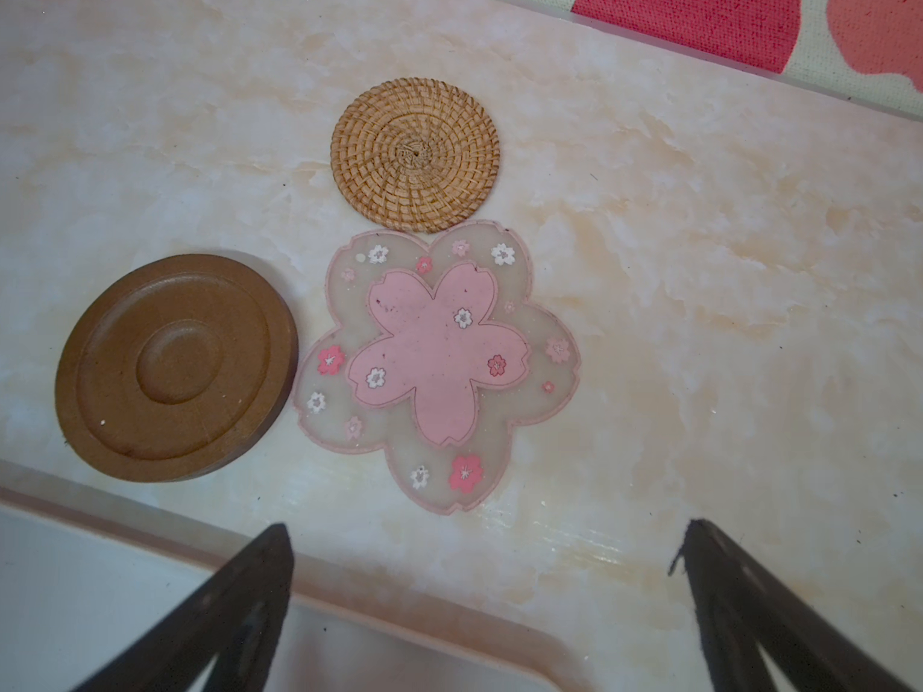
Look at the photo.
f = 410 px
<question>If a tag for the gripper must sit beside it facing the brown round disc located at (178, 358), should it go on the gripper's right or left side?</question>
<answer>left</answer>
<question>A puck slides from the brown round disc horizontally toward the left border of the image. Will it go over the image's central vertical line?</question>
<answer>no</answer>
